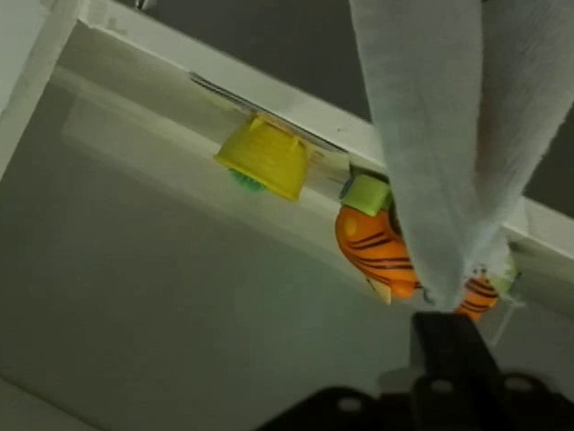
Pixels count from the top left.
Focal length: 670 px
In the real world, how wide is the yellow cup near (265, 156) in inches?

1.3 inches.

Judging from the image, how far is the yellow cup near (265, 156) from the orange toy near (368, 238) in inches?

3.0 inches.

How long do you think the yellow cup near (265, 156) is in inches?

2.0 inches.

i need the depth for the yellow cup near (265, 156)
Use inches.

15.4 inches.

Could you estimate how far the orange toy near (368, 238) is from the camera in inches?

15.4 inches.

